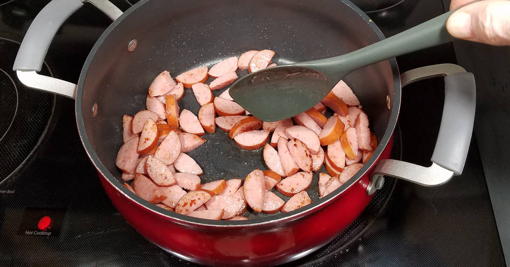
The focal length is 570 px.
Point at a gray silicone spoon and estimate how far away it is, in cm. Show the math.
Location: (325, 72)
Endpoints: (241, 104), (452, 11)
Apparent span = sqrt((452 - 241)**2 + (104 - 11)**2) = 231 px
Physical span ~ 19.1 cm
Distance from the camera = focal length * physical span / apparent span = 570 * 19.1 / 231 = 47.1 cm
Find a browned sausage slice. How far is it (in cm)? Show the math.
Location: (254, 190)
Endpoints: (254, 170), (255, 211)
Apparent span = sqrt((255 - 254)**2 + (211 - 170)**2) = 41 px
Physical span ~ 3.5 cm
Distance from the camera = focal length * physical span / apparent span = 570 * 3.5 / 41 = 48.7 cm
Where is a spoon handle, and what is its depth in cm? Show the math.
Location: (386, 47)
Endpoints: (293, 64), (446, 27)
Apparent span = sqrt((446 - 293)**2 + (64 - 27)**2) = 157 px
Physical span ~ 11.2 cm
Distance from the camera = focal length * physical span / apparent span = 570 * 11.2 / 157 = 40.7 cm
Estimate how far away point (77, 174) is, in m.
0.511
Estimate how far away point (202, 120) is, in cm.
55.2
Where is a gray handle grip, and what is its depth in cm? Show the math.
Location: (456, 122)
Endpoints: (449, 169), (464, 72)
Apparent span = sqrt((464 - 449)**2 + (169 - 72)**2) = 98 px
Physical span ~ 6.5 cm
Distance from the camera = focal length * physical span / apparent span = 570 * 6.5 / 98 = 37.8 cm
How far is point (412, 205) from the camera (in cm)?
49.1
